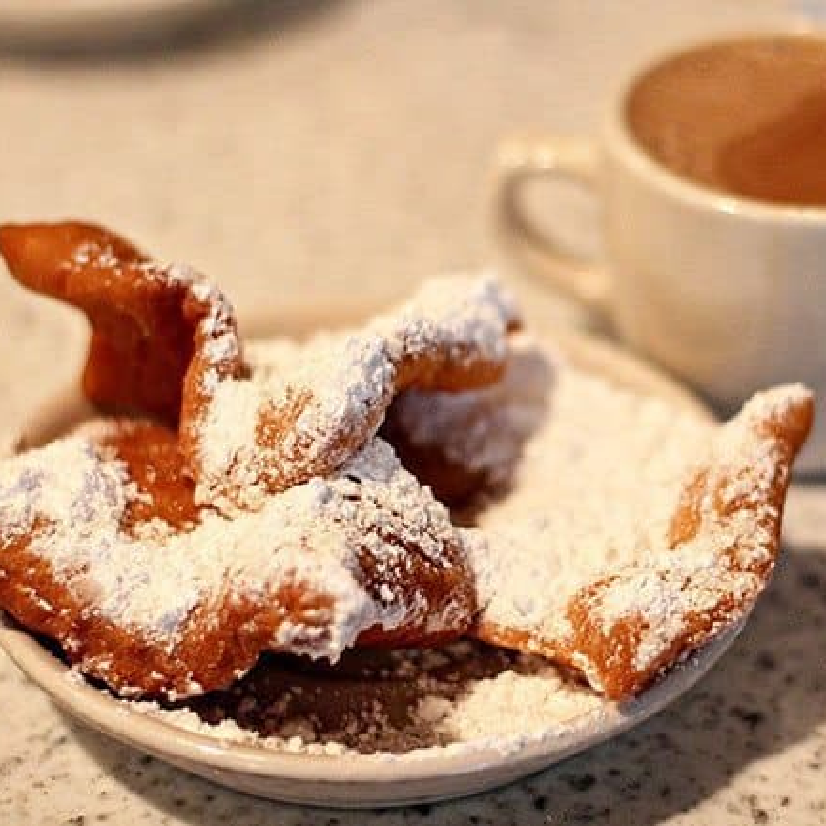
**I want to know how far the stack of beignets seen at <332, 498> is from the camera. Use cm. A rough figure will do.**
38 cm

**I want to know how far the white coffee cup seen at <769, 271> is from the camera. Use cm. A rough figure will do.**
46 cm

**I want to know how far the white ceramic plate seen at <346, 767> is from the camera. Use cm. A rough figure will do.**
36 cm

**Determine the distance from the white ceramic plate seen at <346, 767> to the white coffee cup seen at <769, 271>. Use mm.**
163 mm

